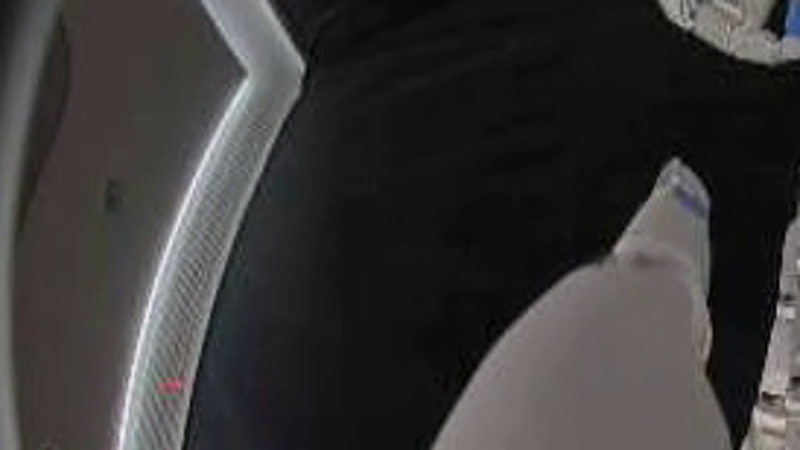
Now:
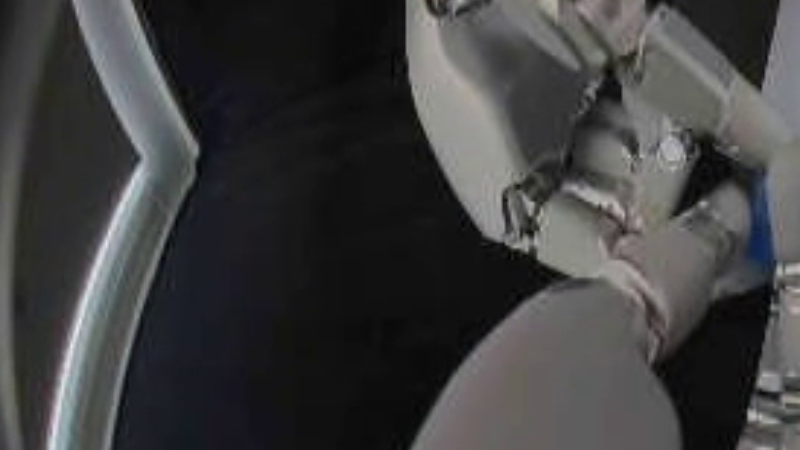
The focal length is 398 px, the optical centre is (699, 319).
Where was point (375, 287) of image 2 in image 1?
[474, 188]
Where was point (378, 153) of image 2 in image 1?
[479, 68]
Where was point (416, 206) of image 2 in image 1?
[516, 116]
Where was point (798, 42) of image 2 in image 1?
out of view
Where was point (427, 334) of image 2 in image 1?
[523, 231]
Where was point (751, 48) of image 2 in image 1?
out of view
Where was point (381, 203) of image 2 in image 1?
[482, 112]
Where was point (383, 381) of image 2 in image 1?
[479, 270]
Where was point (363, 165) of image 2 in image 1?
[465, 79]
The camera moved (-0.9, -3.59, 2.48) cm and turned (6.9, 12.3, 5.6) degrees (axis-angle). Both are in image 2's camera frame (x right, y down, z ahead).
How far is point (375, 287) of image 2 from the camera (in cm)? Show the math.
Match in image 1: (474, 188)
Lens distortion: too large to triangulate
Depth ≈ 63.5 cm
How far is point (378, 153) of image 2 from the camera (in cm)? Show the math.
Match in image 1: (479, 68)
Lens distortion: too large to triangulate
Depth ≈ 79.3 cm
